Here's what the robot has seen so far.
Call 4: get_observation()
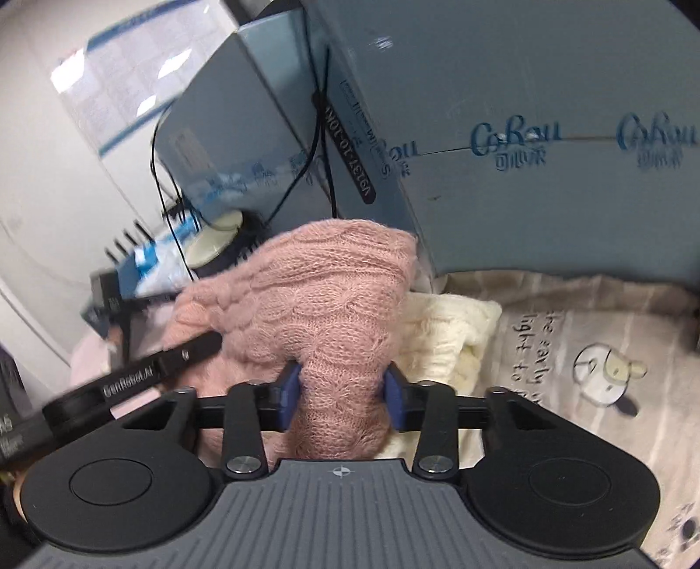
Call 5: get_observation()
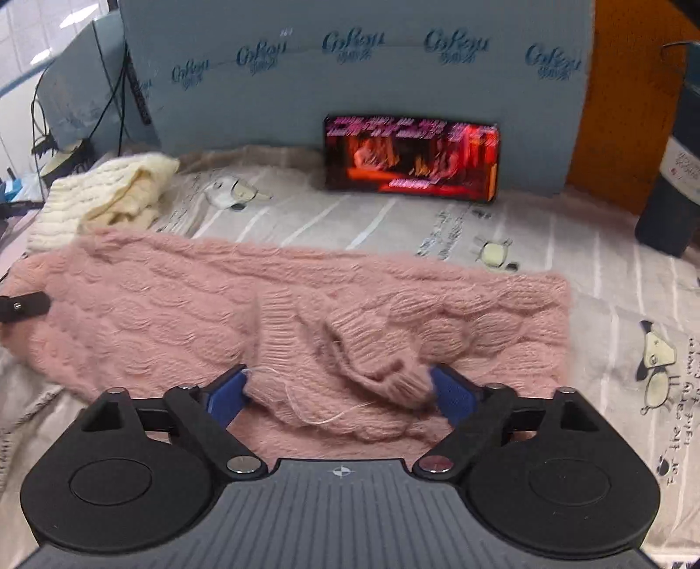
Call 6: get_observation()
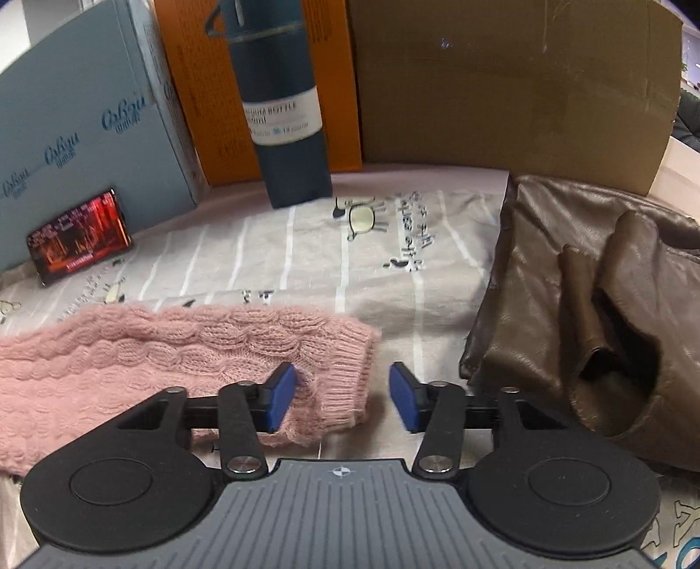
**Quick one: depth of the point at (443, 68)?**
263 mm

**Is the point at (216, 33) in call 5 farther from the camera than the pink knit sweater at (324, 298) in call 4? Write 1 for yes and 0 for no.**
1

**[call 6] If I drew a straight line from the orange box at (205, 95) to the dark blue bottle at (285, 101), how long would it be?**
138 mm

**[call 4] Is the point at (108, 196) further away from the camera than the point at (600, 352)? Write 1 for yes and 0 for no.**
1

